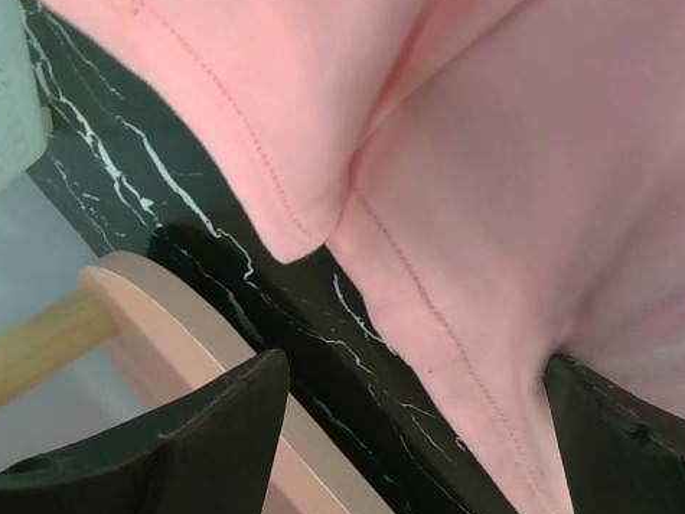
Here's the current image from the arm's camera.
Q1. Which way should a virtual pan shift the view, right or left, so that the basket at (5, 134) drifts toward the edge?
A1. right

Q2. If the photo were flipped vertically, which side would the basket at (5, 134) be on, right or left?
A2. left

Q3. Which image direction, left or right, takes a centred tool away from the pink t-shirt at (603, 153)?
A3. left

